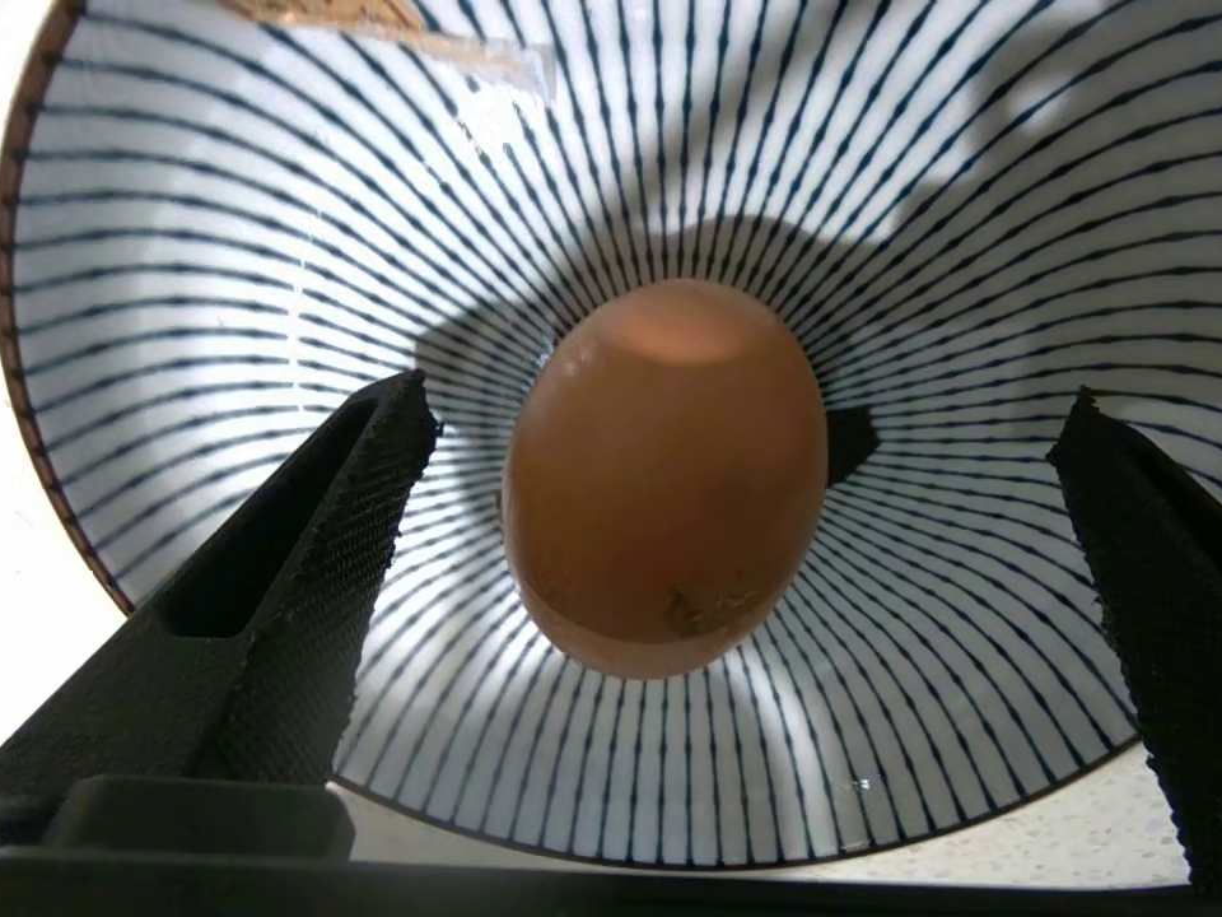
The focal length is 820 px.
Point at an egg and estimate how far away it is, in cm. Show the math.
Location: (663, 478)
Edges: (566, 652), (762, 305)
Size in the image = √((762 − 566)² + (652 − 305)²) = 399 px
Actual size ≈ 5.5 cm
Distance from the camera = focal length × actual size ÷ size in the image = 820 × 5.5 ÷ 399 = 11.3 cm
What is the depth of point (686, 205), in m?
0.12
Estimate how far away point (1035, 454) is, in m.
0.14
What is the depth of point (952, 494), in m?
0.14
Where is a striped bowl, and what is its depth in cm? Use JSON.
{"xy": [1120, 254], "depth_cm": 11.3}
